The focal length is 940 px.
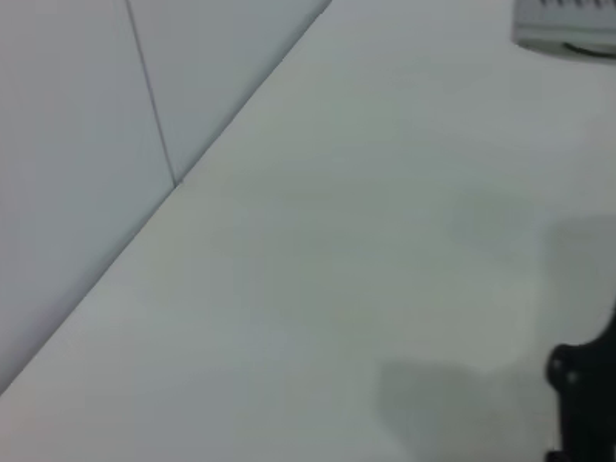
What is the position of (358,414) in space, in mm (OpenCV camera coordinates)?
(26, 96, 484)

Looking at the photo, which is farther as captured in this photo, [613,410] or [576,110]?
[576,110]

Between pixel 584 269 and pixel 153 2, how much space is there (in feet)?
1.07

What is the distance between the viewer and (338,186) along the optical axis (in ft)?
2.17

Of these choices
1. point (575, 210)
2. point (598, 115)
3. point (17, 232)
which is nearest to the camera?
point (17, 232)

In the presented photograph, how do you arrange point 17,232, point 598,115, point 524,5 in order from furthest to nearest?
point 598,115, point 17,232, point 524,5

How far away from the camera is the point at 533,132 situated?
2.271 ft

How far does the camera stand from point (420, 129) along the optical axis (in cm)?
71.4

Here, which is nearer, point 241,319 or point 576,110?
point 241,319

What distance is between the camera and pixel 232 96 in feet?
2.48

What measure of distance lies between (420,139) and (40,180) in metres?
0.28

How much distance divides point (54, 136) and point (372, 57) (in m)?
0.35

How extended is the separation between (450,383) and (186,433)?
142mm

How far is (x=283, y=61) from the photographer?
2.735 ft

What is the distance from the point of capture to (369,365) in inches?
20.19

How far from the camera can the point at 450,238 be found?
598 mm

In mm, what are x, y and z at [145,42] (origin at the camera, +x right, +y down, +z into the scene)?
(-106, -123, 630)

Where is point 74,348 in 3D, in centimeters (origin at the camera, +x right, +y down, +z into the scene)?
(-13.7, 6.9, 55.1)

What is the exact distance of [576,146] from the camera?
67.0 centimetres

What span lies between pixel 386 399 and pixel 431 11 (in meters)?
0.49

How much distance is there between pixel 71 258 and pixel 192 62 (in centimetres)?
18.6

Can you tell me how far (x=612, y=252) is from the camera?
569 millimetres

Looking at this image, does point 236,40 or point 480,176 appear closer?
point 480,176
